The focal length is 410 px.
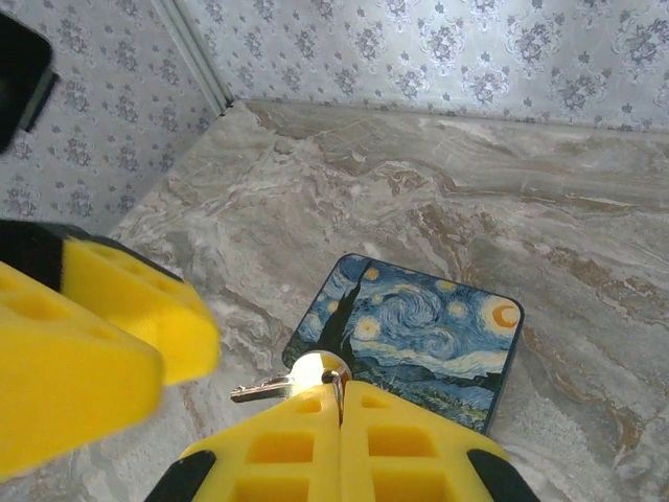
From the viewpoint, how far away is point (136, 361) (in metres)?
0.087

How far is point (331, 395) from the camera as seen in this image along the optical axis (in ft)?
0.274

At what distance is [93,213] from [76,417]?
73.9cm

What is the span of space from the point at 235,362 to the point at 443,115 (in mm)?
464

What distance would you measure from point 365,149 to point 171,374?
538mm

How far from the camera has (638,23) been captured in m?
0.433

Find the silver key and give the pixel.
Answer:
(313, 374)

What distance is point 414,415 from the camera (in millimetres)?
74

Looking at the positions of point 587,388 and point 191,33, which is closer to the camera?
point 587,388

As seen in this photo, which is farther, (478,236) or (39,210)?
(39,210)

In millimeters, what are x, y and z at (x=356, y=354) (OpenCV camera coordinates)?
(17, 85, 338)

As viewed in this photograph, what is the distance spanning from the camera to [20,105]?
0.418ft

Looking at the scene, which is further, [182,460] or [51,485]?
[51,485]

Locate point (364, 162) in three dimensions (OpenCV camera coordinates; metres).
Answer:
(0.042, -0.130, 0.600)

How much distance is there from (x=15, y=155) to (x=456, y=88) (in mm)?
656

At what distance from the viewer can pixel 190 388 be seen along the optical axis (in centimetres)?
44.8

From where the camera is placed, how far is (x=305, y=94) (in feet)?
2.483

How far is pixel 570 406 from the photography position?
33.8cm

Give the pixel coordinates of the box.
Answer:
(418, 340)
